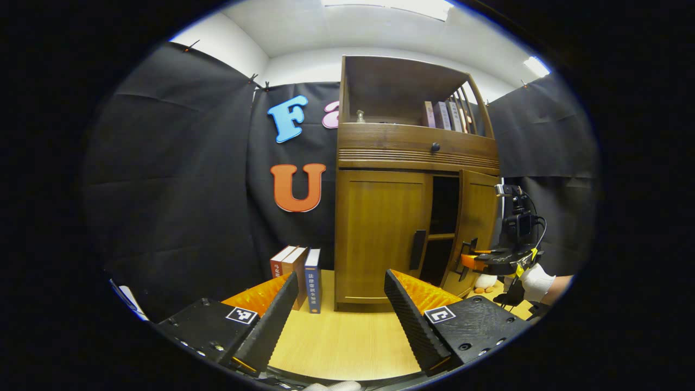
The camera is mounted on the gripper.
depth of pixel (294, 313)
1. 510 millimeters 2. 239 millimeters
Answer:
1. 510 millimeters
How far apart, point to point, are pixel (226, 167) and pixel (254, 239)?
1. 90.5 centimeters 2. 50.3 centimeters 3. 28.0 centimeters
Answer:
2. 50.3 centimeters
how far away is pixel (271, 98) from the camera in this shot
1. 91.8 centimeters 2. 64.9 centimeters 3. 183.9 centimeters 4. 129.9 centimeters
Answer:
1. 91.8 centimeters
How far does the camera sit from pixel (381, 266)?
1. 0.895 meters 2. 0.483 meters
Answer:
2. 0.483 meters
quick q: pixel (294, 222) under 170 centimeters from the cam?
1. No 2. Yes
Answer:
2. Yes
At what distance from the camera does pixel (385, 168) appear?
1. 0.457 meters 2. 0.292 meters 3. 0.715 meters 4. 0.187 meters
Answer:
1. 0.457 meters
